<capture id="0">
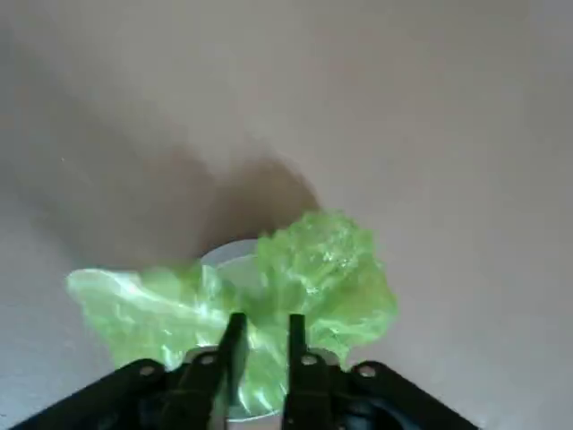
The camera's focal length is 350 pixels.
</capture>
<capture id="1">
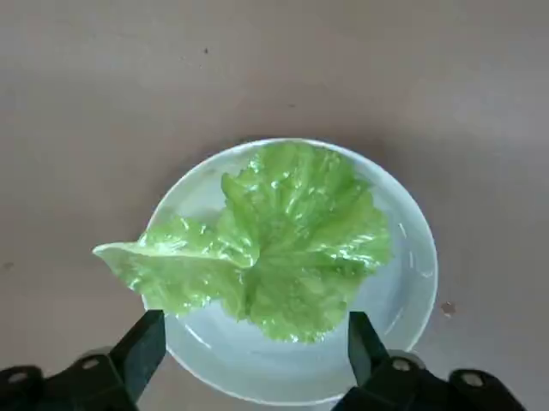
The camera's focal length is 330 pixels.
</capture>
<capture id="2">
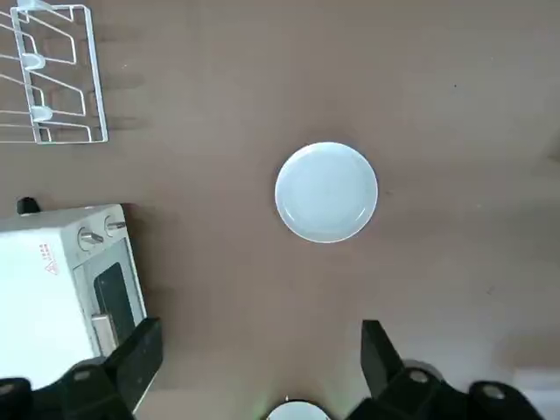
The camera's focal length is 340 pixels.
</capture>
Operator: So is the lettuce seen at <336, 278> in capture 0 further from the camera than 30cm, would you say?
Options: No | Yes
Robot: No
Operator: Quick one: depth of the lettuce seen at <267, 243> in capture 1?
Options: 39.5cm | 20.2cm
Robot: 20.2cm
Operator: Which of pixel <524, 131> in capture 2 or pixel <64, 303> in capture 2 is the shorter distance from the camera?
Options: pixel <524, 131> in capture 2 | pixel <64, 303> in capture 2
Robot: pixel <64, 303> in capture 2
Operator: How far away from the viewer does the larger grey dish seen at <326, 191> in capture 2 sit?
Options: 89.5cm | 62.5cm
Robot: 62.5cm
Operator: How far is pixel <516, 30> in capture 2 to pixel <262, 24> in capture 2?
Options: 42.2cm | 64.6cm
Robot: 42.2cm
